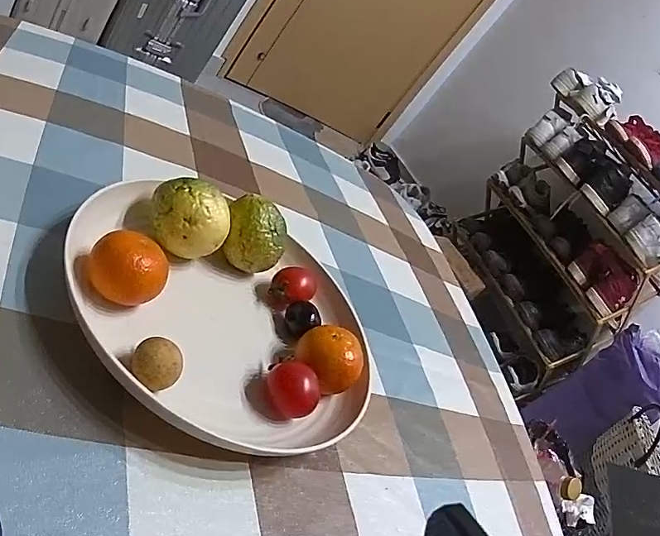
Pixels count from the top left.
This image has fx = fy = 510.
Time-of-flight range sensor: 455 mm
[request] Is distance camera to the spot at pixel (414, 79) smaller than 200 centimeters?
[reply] no
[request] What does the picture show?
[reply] A pale plate holding assorted round fruits sits on a checked tablecloth, with shoes on a rack and a door in the background.
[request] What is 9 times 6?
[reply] 54
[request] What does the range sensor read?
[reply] The range sensor reads 455 mm.
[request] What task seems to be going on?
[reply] Possibly picking or placing fruit on a plate
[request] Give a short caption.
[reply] Plate of fruit on a checked tablecloth
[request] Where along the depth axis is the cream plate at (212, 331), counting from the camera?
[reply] 30.2 centimeters
